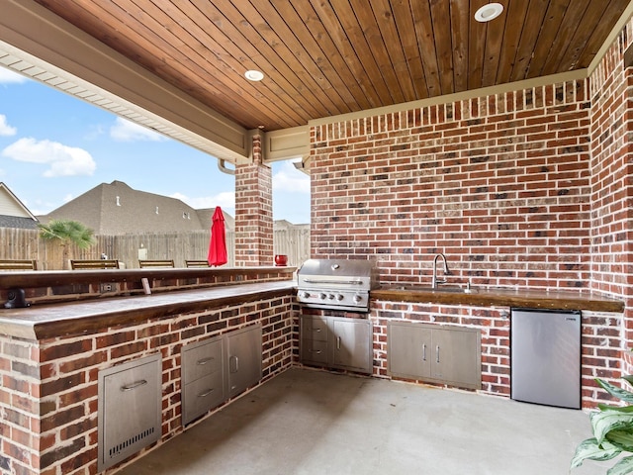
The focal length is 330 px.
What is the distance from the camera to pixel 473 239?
3.40m

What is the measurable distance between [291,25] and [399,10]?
0.76m

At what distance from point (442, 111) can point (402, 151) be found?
22.9 inches

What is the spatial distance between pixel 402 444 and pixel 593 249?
2.42 meters

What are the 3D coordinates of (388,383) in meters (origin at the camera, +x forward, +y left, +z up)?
(3.13, -0.68, -1.38)

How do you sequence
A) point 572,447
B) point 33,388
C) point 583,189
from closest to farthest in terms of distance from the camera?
1. point 33,388
2. point 572,447
3. point 583,189

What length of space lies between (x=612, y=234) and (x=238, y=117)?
3.91 m

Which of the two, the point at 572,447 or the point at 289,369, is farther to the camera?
the point at 289,369

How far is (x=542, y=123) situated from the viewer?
3184mm

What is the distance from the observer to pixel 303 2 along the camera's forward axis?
2195 millimetres

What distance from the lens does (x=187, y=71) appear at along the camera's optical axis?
3.03 meters

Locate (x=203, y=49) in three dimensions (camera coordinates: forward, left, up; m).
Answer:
(2.70, 0.93, 1.53)

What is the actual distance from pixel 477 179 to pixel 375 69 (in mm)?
1513

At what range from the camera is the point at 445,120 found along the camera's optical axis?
3.55m

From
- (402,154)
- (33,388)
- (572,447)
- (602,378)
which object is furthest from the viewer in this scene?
(402,154)

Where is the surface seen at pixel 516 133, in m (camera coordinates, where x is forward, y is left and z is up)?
(3.27, -1.98, 1.03)

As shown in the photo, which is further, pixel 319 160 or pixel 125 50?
pixel 319 160

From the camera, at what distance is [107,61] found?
106 inches

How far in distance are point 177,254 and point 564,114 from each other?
6024 millimetres

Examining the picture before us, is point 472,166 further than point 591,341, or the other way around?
point 472,166

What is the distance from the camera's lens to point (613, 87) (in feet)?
8.34

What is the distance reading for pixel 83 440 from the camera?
5.43 ft

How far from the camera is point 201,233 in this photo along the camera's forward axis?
19.8ft
